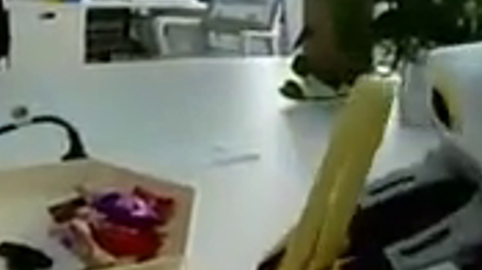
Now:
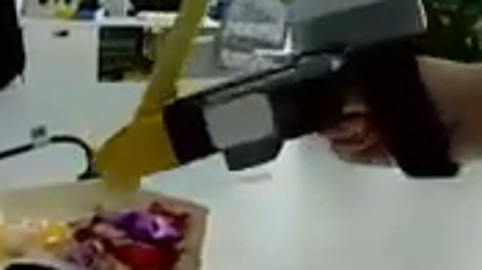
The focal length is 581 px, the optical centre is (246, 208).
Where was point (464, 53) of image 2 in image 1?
[455, 34]
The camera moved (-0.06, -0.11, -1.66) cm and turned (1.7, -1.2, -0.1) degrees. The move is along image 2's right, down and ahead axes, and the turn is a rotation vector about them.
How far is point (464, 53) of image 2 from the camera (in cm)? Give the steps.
Match in image 1: (455, 34)
Lens distortion: too large to triangulate
Depth by eye ≈ 84.5 cm
